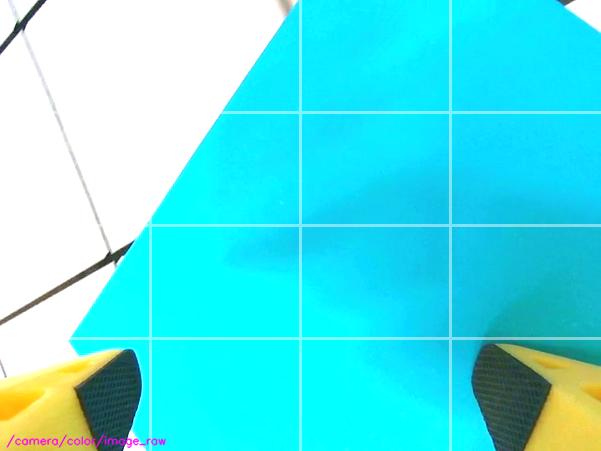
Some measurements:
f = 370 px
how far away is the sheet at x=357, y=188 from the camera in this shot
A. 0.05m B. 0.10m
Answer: B
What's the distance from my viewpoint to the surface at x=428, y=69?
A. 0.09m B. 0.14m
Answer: A
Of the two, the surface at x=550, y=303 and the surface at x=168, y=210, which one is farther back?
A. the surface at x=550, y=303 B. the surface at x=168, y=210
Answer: B
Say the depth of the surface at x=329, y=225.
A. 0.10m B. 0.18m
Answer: A
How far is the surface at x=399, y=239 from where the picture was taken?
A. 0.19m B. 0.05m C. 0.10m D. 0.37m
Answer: C
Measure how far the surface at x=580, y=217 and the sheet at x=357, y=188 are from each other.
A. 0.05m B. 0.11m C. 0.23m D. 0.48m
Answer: A
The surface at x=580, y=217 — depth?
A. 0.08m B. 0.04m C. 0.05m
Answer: A
